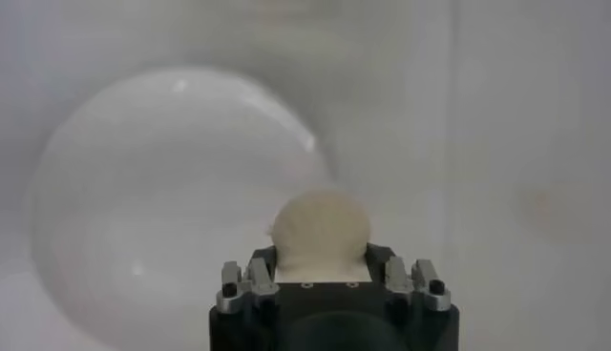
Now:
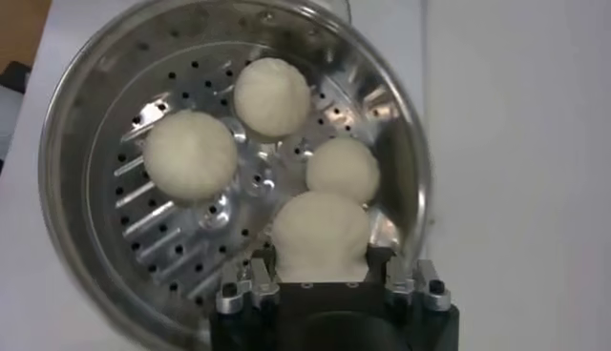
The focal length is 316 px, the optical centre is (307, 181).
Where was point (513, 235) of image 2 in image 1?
out of view
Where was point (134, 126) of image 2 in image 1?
out of view
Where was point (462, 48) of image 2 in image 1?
out of view
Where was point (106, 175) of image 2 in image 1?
out of view
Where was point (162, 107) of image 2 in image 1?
out of view
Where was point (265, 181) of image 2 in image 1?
out of view
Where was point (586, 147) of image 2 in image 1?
out of view
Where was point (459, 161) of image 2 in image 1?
out of view
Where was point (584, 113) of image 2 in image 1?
out of view
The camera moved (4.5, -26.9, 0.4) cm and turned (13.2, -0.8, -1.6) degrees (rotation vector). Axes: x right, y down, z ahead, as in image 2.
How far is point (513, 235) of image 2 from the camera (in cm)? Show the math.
Match in image 1: out of view, so can't triangulate
Estimated depth: about 42.1 cm
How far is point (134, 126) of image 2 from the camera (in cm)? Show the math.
Match in image 1: out of view, so can't triangulate
Estimated depth: about 27.3 cm
